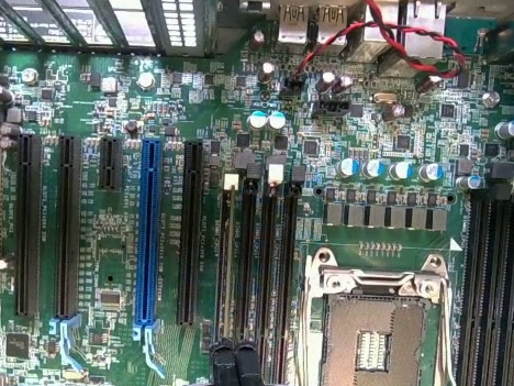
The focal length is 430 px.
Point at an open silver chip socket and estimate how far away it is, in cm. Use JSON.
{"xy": [381, 346], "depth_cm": 21.8}
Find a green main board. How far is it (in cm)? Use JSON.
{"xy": [124, 243], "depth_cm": 21.9}
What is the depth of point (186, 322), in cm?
21.3
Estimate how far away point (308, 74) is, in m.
0.211
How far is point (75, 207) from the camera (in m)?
0.215
